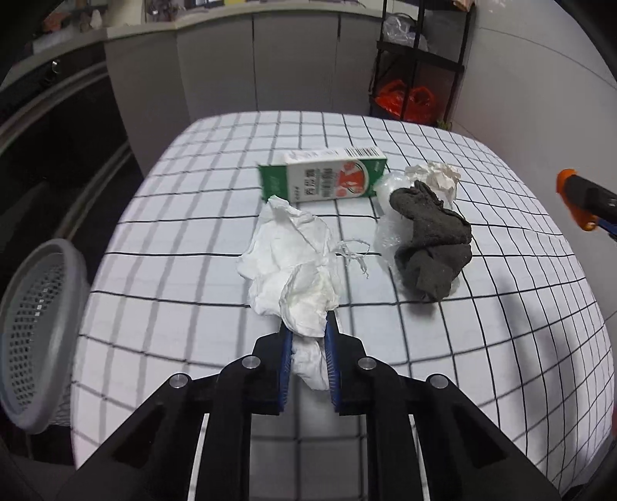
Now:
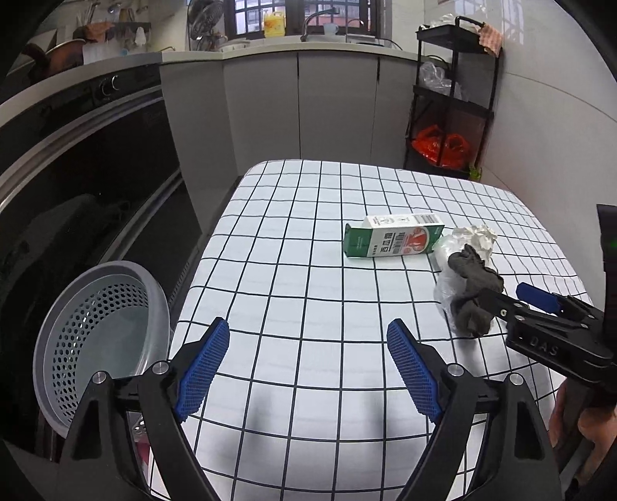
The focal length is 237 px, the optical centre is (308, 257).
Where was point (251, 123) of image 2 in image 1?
[206, 89]
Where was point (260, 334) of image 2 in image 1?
[156, 299]
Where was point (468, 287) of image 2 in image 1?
[416, 231]
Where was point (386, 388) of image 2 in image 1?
hidden
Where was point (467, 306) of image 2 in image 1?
[417, 257]
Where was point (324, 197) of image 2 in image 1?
[254, 145]
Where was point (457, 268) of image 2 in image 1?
[400, 207]
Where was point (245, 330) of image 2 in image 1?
[141, 296]
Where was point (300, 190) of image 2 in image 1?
[229, 141]
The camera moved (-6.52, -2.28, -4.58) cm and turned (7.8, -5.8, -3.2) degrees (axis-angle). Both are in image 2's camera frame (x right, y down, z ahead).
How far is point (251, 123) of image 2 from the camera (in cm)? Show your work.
Same point in image 1: (206, 89)
Lens distortion: too large to triangulate
Depth by eye ≈ 101.2 cm
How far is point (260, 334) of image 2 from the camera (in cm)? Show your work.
Same point in image 1: (156, 299)
Lens distortion: too large to triangulate
Depth by eye ≈ 21.9 cm
